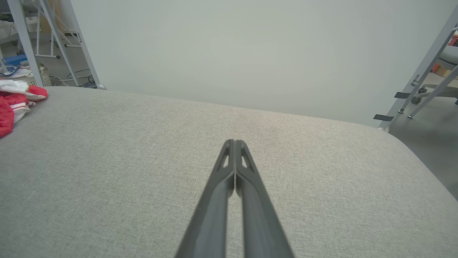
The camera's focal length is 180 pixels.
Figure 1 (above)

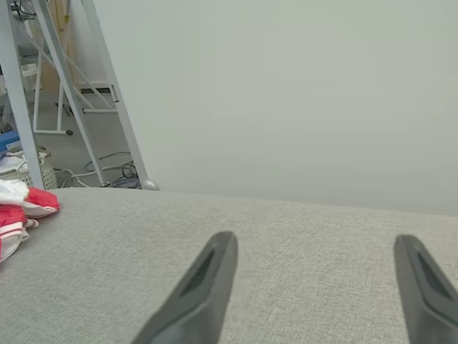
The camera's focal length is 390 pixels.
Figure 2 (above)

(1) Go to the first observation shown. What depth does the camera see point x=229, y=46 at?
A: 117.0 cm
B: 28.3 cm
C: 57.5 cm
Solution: C
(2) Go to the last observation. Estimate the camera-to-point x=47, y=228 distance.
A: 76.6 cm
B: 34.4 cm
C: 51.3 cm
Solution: C
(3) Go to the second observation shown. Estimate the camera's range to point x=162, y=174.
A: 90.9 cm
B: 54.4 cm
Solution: A
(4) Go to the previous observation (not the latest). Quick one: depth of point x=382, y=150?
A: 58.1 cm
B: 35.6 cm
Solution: B
